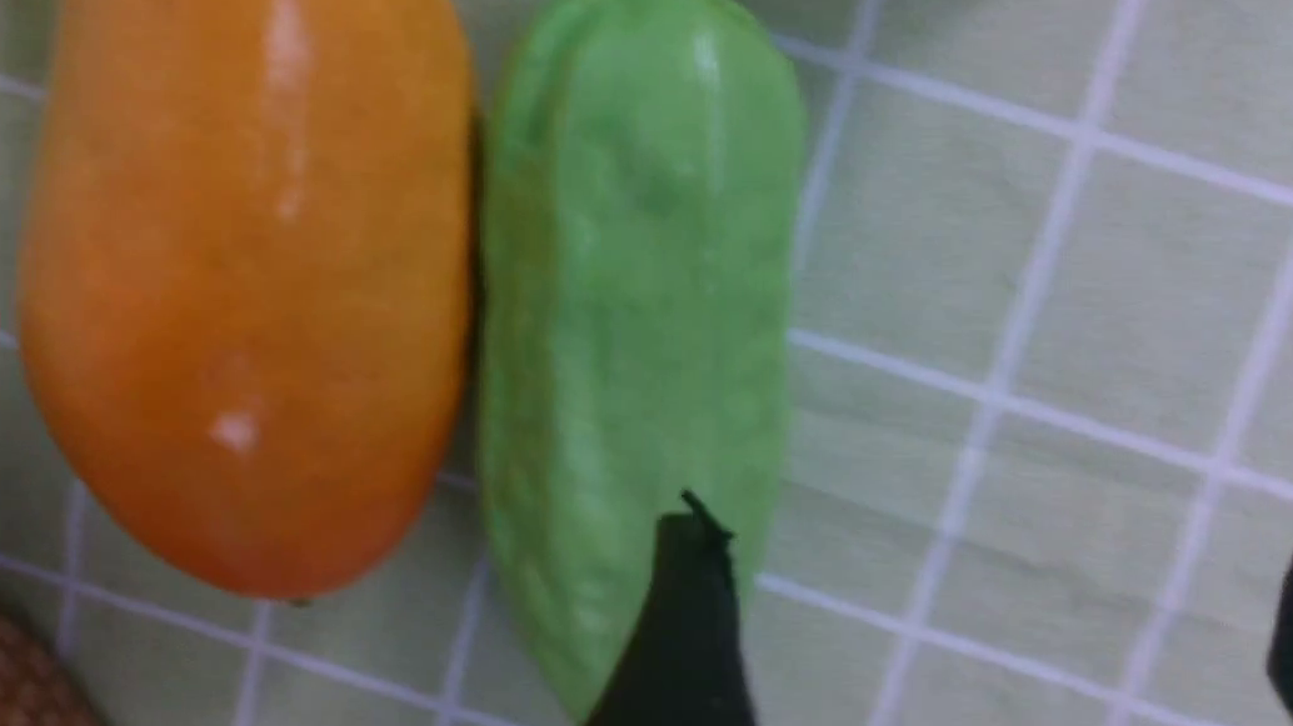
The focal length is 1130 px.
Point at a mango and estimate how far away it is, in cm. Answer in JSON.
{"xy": [249, 226], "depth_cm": 16.0}
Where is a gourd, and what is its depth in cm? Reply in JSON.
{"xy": [637, 263], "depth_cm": 16.5}
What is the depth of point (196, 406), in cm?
16.3
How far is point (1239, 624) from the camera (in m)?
0.207
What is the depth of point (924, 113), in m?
0.201
